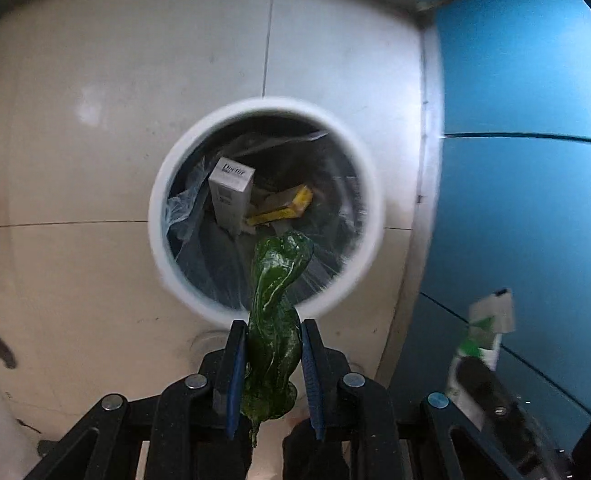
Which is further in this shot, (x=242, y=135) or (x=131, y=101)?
(x=131, y=101)

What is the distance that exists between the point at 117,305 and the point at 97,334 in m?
0.10

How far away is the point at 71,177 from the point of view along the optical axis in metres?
0.40

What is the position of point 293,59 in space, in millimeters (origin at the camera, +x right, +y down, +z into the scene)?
(4, -354, 464)

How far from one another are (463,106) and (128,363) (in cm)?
91.0

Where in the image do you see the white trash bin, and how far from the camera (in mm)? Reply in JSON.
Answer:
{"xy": [161, 223], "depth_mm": 231}

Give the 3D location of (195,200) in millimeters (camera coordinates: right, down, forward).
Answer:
(-105, -43, 278)

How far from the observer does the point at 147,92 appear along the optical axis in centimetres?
40.5

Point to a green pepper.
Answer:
(275,305)

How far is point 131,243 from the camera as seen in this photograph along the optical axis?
0.46 metres

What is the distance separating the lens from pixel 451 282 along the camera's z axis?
482mm

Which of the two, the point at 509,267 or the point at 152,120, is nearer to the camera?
the point at 509,267

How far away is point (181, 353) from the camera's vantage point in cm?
54.8

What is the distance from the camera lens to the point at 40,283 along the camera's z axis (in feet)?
1.35

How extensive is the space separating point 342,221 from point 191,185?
19.0 cm

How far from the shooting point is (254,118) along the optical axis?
0.25 metres

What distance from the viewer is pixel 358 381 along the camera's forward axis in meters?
0.07

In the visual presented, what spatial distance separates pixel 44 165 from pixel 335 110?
0.60 meters

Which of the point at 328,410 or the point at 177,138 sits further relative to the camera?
the point at 177,138
